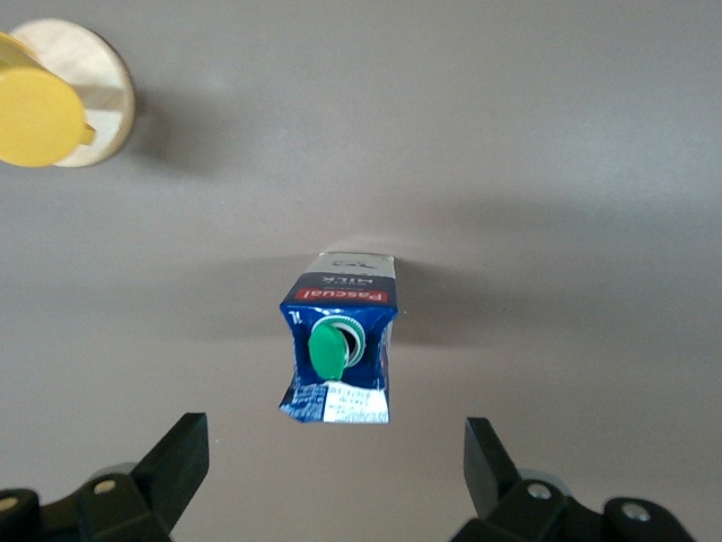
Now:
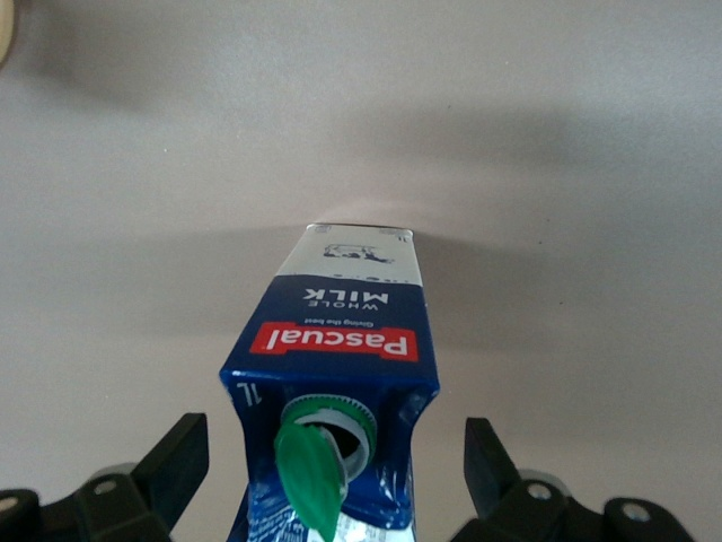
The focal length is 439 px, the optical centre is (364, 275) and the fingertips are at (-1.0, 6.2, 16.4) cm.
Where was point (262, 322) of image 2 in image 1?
[299, 289]
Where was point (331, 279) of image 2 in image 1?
[338, 274]
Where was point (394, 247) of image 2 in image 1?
[378, 262]
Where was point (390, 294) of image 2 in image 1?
[374, 280]
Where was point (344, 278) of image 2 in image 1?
[346, 273]
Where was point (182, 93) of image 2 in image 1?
[237, 164]
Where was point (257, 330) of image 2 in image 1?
[297, 291]
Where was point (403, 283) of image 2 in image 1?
[382, 276]
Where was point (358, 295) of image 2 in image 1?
[354, 279]
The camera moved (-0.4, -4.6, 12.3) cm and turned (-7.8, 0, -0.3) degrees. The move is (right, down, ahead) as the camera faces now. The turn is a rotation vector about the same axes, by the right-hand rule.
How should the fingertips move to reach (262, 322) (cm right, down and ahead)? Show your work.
Match in image 1: (299, 289)
Lens distortion: small
With the camera's turn undone = (299, 289) rotated by (7.8, 0, 0.3) degrees = (299, 229)
Parallax in y = 229 − 322 = -93 px
Pixels from centre = 229 − 275 = -46 px
Depth = (focal length × move down − pixels from centre × move ahead) ÷ parallax = (439 × (-4.6) − (-46) × 12.3) ÷ (-93) = (-2019.4 − (-565.8)) ÷ (-93) = -1453.6 ÷ (-93) = 15.6 cm
Right of the camera = (x − centre x) × depth ÷ focal length = (262 − 364) × 15.6 ÷ 439 = -3.6 cm
Down from the camera = (y − centre y) × depth ÷ focal length = (322 − 275) × 15.6 ÷ 439 = 1.7 cm
Offset = (right, down, depth) − fingertips = (-3.6, 1.7, 15.6) − (-1.0, 6.2, 16.4) = (-2.6, -4.5, -0.8) cm
Between the fingers? no
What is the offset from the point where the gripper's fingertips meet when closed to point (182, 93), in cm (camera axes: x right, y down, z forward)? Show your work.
Match in image 1: (237, 164)
Lens distortion: small
With the camera's turn undone = (237, 164) rotated by (7.8, 0, 0.3) degrees = (232, 97)
Parallax in x = 232 − 182 = 50 px
Pixels from centre = 232 − 364 = -132 px
Depth = (focal length × move right − pixels from centre × move ahead) ÷ parallax = (439 × (-0.4) − (-132) × 12.3) ÷ 50 = (-175.6 − (-1623.6)) ÷ 50 = 1448 ÷ 50 = 29.0 cm
Right of the camera ≈ -12.2 cm
Down from the camera ≈ -12.2 cm
Offset = (right, down, depth) − fingertips = (-12.2, -12.2, 29.0) − (-1.0, 6.2, 16.4) = (-11.2, -18.4, 12.6) cm
Between the fingers? no
